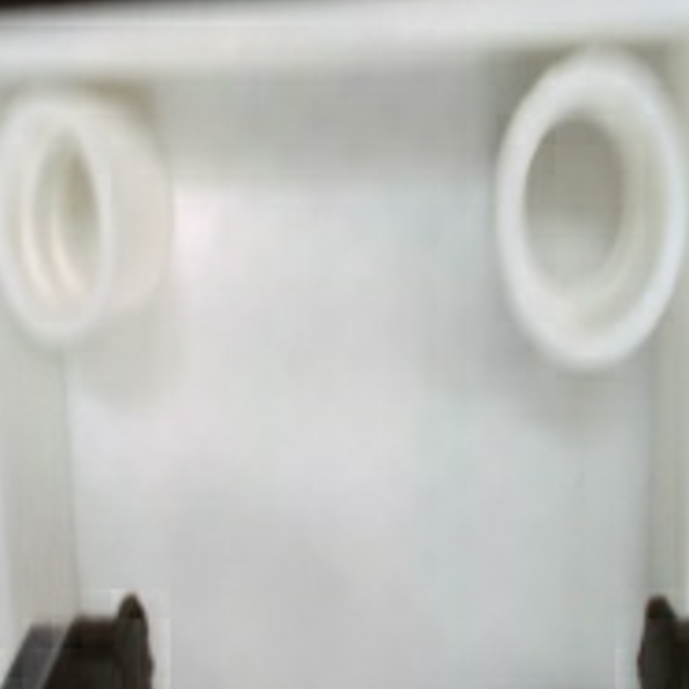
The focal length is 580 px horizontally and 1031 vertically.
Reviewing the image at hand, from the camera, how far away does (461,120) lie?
0.134m

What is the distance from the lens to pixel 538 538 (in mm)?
141

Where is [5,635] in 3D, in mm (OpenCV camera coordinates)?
(-87, 42, 152)

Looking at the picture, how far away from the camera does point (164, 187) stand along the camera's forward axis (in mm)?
149

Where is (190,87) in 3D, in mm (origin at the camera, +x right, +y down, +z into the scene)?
(-38, -36, 147)

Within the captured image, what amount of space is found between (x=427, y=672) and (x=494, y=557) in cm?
2.5

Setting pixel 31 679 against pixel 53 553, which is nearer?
pixel 31 679

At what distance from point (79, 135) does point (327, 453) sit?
0.234 feet

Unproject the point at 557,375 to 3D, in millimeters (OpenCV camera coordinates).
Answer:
(50, 4, 136)

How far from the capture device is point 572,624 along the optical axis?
142mm

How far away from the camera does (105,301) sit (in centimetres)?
13.3

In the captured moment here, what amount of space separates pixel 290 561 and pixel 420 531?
0.035 meters

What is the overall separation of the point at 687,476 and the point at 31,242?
144 millimetres

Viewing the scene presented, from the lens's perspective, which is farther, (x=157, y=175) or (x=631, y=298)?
(x=157, y=175)

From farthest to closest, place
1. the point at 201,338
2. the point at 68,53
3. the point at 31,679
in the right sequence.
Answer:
the point at 201,338, the point at 68,53, the point at 31,679

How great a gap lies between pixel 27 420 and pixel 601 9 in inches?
5.65

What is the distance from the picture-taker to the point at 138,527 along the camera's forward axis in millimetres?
165

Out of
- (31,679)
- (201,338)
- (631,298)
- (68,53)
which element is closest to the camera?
(31,679)

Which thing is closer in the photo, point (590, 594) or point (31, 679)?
point (31, 679)

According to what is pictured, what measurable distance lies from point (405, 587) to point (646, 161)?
0.261 ft

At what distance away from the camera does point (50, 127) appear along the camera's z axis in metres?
0.132

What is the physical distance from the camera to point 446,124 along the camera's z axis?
5.32 inches

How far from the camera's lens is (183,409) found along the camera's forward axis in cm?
15.8
